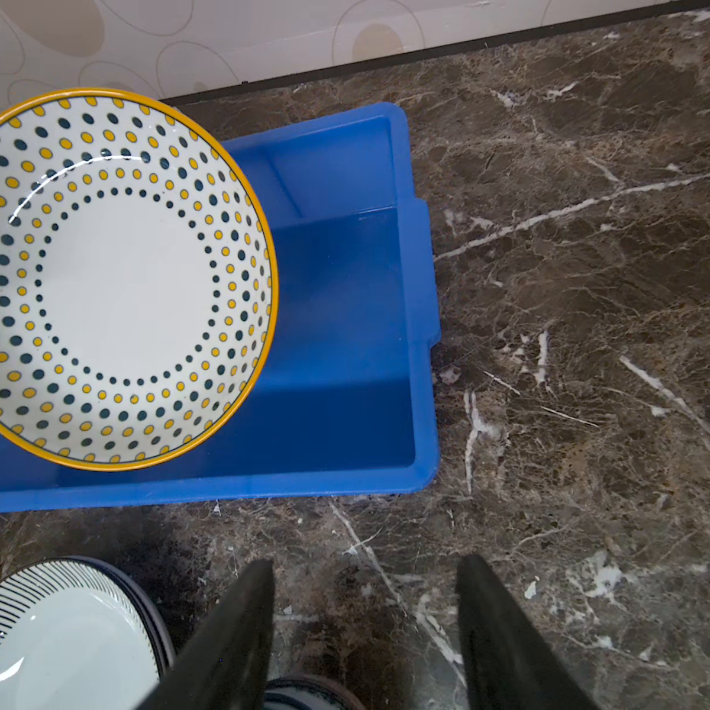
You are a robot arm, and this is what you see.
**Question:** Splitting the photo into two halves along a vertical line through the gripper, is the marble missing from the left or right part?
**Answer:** Left

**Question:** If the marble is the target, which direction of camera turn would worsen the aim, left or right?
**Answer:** Left

